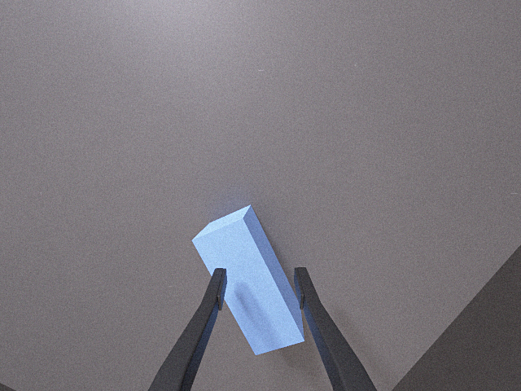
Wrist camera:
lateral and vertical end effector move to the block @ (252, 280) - Left by 0.6 centimetres / down by 1.2 centimetres
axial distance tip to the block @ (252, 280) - 0.8 centimetres
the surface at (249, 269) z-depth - 14.6 centimetres
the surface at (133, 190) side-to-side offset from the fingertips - Left by 11.3 centimetres
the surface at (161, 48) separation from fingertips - 18.2 centimetres
